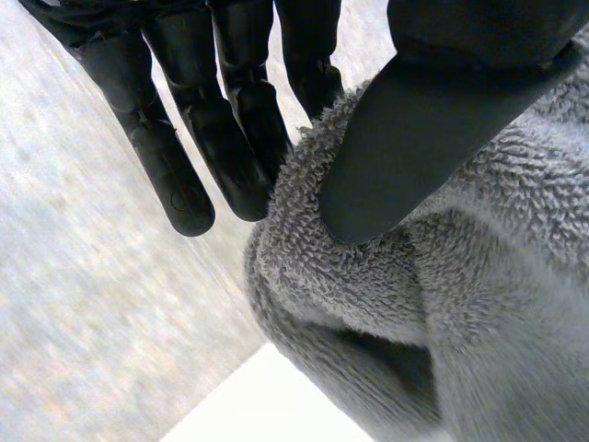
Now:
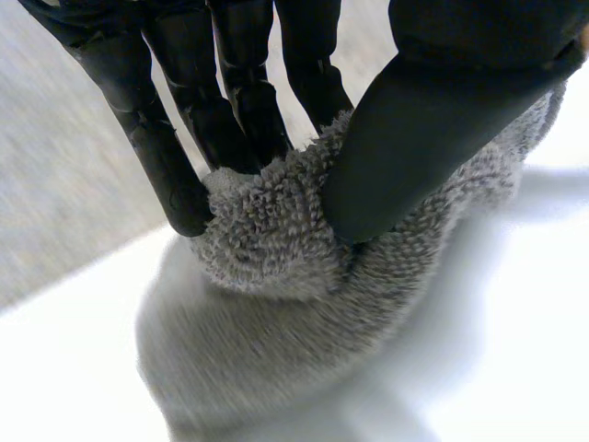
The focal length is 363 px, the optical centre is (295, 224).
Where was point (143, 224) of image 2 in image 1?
[215, 375]
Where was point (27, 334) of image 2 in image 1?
out of view
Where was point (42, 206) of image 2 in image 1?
[123, 382]
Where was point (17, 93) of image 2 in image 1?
[94, 282]
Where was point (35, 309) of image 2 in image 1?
out of view
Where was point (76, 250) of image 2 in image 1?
[158, 417]
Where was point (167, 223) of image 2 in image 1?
[237, 368]
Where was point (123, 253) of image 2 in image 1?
[202, 411]
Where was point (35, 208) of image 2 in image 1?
[117, 385]
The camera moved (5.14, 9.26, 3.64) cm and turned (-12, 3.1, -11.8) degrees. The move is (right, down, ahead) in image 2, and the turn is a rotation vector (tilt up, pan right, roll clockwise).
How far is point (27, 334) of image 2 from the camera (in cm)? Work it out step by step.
Same point in image 1: out of view, so can't triangulate
Depth by eye ≈ 46.7 cm
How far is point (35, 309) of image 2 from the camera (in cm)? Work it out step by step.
Same point in image 1: out of view, so can't triangulate
Depth by eye ≈ 52.5 cm
